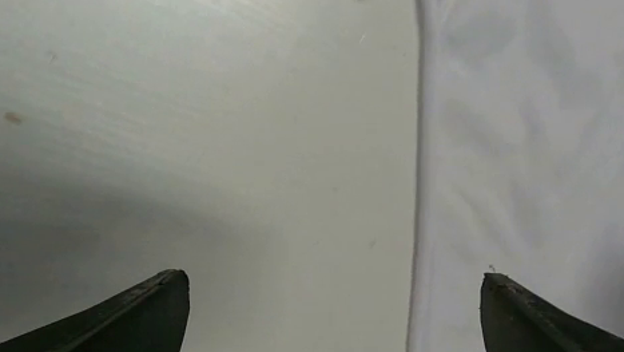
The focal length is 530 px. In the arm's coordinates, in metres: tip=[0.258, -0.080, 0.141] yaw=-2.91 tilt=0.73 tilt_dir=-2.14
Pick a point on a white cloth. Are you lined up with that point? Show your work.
White cloth: pixel (605, 35)
Going straight down, the gripper lands at: (192, 169)
Error right in the image ≈ 0.299 m
Error up in the image ≈ 0.053 m
Image right, in the arm's axes = (cos(yaw), sin(yaw)) = (cos(-2.91), sin(-2.91)) = (-0.973, -0.230)
Image up, in the arm's axes = (-sin(yaw), cos(yaw)) = (0.230, -0.973)
Move = error right × image right + error up × image up = 0.299 × (-0.973, -0.230) + 0.053 × (0.230, -0.973) = (-0.279, -0.120) m
Target = tip + move = (0.258, -0.080) + (-0.279, -0.120) = (-0.021, -0.200) m
Length of the move = √((-0.279)² + (-0.120)²) = 0.304 m
Lined up (within 0.02 m)? 0.304 ≥ 0.02, so no
